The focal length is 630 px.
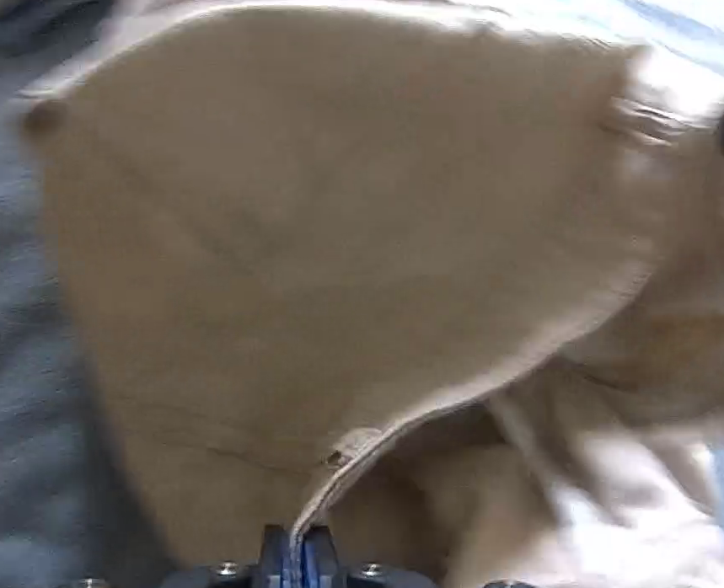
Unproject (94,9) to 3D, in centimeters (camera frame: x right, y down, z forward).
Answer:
(-16.8, -19.6, 36.0)

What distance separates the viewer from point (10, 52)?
0.327 meters

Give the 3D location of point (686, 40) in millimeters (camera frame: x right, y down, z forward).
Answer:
(294, -237, 480)

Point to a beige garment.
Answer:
[330, 221]

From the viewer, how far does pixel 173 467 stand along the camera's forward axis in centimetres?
16.1

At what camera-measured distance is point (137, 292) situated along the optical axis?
155mm

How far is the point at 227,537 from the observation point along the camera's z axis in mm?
160

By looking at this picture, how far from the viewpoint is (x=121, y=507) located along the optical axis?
193 millimetres

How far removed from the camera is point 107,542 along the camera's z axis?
0.609ft

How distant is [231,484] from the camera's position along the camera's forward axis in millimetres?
162

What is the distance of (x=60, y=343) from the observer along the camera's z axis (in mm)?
222
